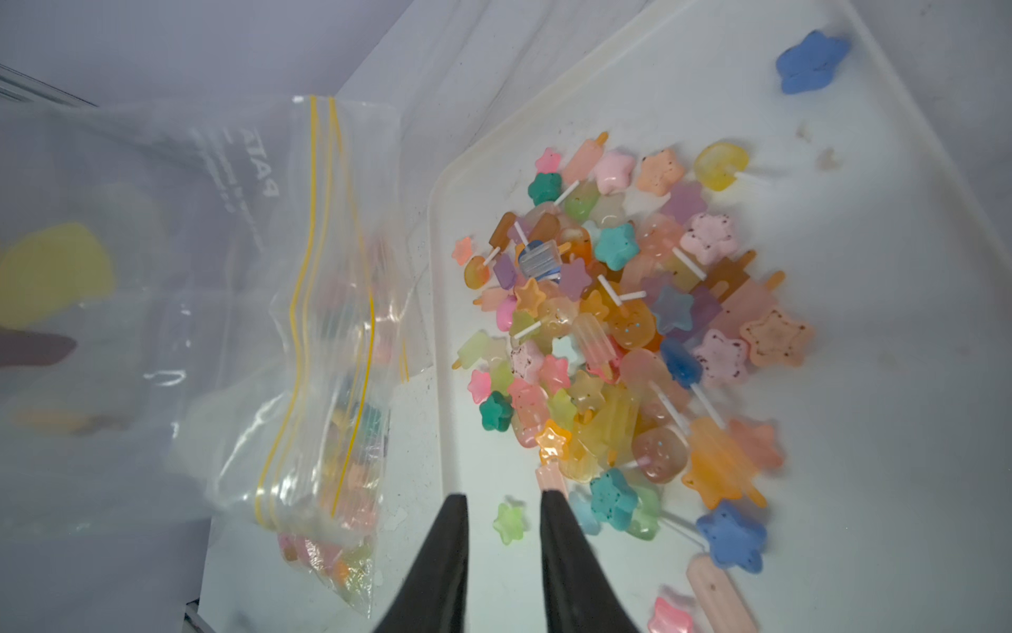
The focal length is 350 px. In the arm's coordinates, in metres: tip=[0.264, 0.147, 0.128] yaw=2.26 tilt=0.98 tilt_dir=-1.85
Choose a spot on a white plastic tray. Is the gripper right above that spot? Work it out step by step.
White plastic tray: at (876, 275)
Going straight down, the gripper lands at: (640, 472)
Gap right in the image ≈ 0.096 m
Gap up in the image ≈ 0.072 m
Image right, in the arm's axes = (cos(yaw), sin(yaw)) = (cos(2.26), sin(2.26)) = (-0.636, 0.772)
Image up, in the arm's axes = (-sin(yaw), cos(yaw)) = (-0.772, -0.636)
Move = gap right × image right + gap up × image up = 0.096 × (-0.636, 0.772) + 0.072 × (-0.772, -0.636) = (-0.117, 0.028) m
Goal = tip + move = (0.264, 0.147) + (-0.117, 0.028) = (0.147, 0.175) m
Length of the move = √((-0.117)² + 0.028²) = 0.120 m
Lined up (within 0.02 m)? 0.120 ≥ 0.02, so no
